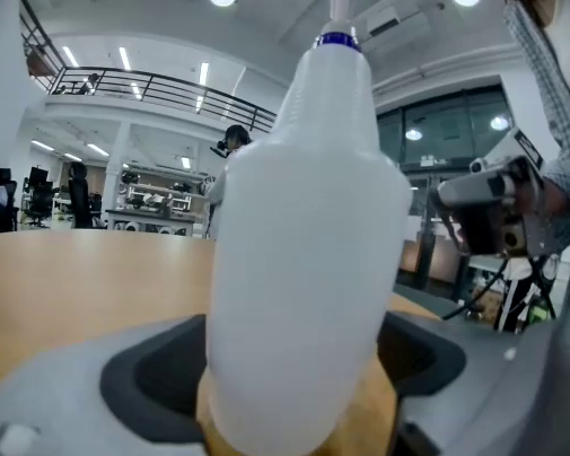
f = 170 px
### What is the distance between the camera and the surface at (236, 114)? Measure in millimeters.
Roughly 3333 mm from the viewpoint.

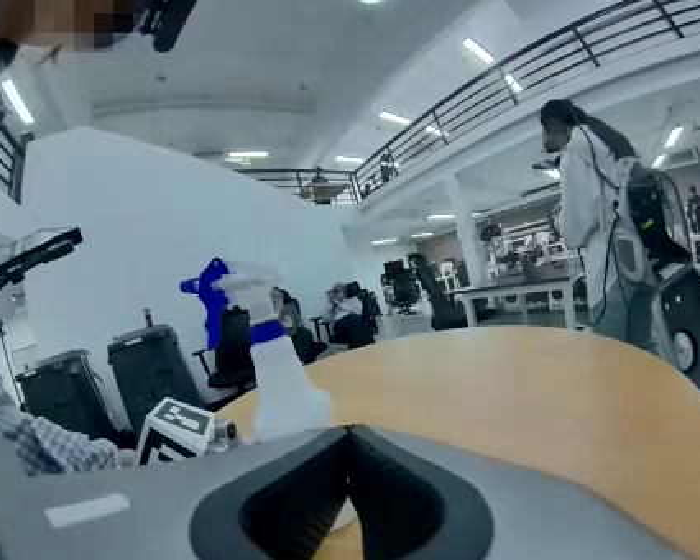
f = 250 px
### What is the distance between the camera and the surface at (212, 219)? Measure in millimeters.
Roughly 2412 mm from the viewpoint.

